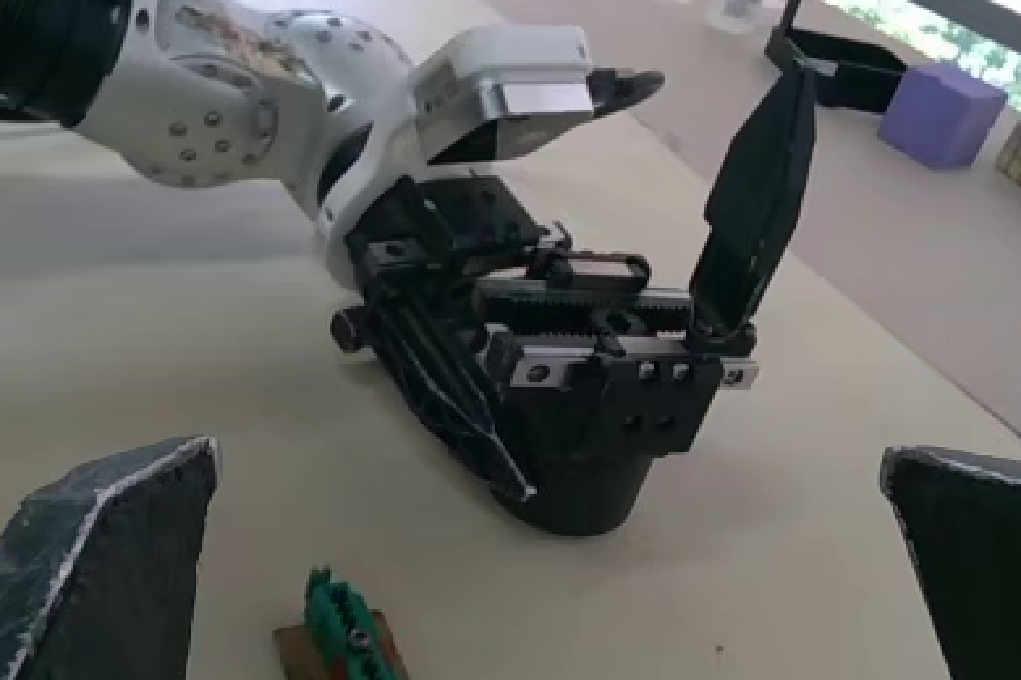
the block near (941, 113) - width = 0.06 metres.
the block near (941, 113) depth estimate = 0.62 metres.
